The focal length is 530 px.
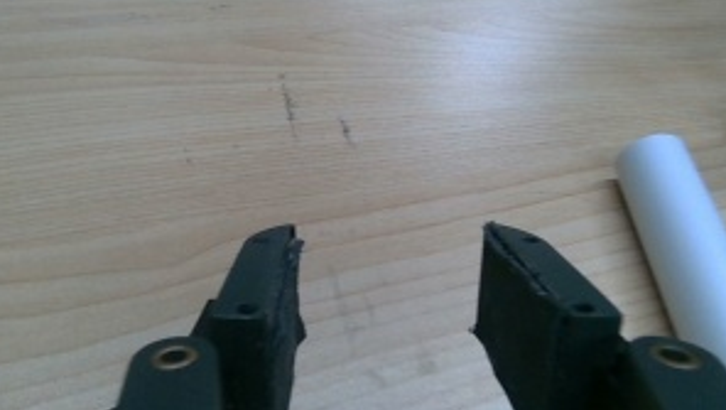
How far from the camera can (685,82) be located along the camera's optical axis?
0.897ft

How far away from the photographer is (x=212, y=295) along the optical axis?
0.167 meters

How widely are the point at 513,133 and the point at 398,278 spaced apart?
93 millimetres

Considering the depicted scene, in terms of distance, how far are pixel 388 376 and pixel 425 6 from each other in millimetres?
199

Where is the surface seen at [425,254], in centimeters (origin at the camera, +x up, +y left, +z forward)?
(-1.8, -2.2, 18.9)

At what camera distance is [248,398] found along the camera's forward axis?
0.240ft

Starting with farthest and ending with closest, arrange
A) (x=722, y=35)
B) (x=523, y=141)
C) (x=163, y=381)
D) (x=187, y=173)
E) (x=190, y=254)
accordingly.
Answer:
(x=722, y=35) → (x=523, y=141) → (x=187, y=173) → (x=190, y=254) → (x=163, y=381)

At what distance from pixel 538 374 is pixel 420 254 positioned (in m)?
0.112

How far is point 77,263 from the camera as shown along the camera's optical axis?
168mm

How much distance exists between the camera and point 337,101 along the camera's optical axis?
0.231m

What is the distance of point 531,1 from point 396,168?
15.1 cm

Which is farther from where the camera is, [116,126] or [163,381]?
[116,126]

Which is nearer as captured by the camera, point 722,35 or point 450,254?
point 450,254

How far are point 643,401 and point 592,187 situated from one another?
17.0 centimetres

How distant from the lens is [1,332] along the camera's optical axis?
0.151 m

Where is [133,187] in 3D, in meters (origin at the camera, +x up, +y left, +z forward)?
(0.006, 0.083, 0.189)

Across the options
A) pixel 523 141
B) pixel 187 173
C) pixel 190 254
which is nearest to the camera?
pixel 190 254

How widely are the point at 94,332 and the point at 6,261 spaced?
41 mm

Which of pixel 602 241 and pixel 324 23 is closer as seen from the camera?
pixel 602 241

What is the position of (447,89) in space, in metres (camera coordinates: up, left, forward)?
(0.051, -0.038, 0.245)

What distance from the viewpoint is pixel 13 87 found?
0.695 ft

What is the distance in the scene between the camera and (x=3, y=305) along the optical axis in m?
0.156

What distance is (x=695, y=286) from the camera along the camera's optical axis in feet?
0.565
